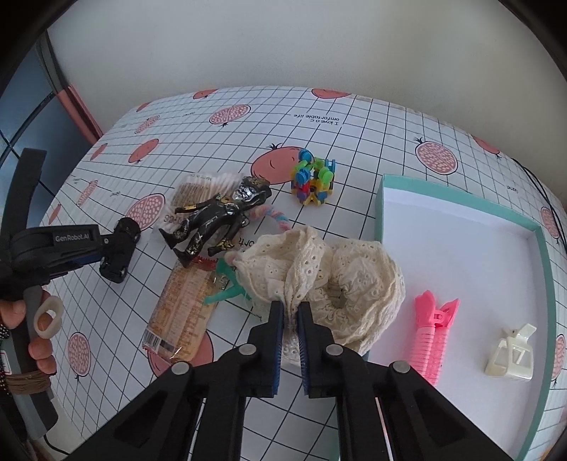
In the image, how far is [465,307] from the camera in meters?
0.134

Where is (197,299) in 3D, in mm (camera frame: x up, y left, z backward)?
(-37, 68, -151)

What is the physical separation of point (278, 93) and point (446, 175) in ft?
1.017

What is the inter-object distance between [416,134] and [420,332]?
0.867ft

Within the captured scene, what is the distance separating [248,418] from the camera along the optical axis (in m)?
0.126

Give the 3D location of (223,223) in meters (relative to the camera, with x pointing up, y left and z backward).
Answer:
(0.021, 0.051, -0.167)

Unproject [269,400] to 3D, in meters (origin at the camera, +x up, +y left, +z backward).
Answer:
(-0.109, 0.014, -0.132)

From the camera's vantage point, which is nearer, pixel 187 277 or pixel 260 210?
pixel 187 277

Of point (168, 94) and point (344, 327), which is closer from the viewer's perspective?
point (344, 327)

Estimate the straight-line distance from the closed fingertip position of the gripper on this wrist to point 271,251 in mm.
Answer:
39

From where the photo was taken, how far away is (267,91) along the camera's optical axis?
0.330 metres

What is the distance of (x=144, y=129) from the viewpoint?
364 millimetres

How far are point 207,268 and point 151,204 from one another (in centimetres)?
15.3

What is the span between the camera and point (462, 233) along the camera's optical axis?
163 millimetres

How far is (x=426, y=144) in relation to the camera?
0.739ft

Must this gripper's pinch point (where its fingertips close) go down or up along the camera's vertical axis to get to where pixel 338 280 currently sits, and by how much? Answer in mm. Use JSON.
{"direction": "up", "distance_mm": 19}

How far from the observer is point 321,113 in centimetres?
27.3

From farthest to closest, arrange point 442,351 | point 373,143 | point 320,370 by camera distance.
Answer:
point 373,143 > point 442,351 > point 320,370

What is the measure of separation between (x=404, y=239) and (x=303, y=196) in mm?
96

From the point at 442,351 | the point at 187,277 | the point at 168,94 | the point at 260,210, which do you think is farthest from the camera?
the point at 168,94

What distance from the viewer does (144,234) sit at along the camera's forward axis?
0.217 meters

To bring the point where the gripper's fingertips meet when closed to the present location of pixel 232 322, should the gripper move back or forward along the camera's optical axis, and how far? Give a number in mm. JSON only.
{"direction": "forward", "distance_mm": 33}

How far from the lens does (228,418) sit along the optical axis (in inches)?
1.77

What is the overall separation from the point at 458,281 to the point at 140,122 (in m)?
0.691

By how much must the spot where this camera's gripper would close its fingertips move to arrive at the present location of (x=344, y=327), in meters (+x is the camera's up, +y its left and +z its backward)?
(-0.006, -0.030, 0.016)

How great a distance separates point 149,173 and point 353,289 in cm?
32.2

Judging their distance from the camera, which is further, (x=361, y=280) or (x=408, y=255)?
(x=408, y=255)
